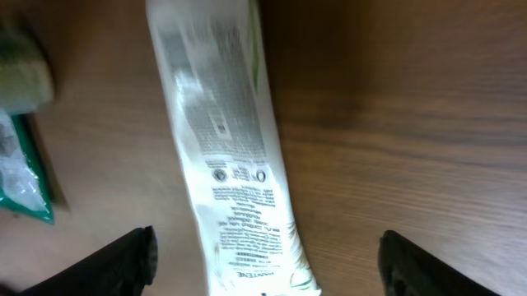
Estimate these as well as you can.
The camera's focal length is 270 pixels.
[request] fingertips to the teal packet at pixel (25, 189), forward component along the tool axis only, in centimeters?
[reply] ~17.2 cm
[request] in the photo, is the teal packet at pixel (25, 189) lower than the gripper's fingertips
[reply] no
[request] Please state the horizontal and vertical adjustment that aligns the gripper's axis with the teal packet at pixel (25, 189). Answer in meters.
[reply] left: 0.261 m, down: 0.092 m
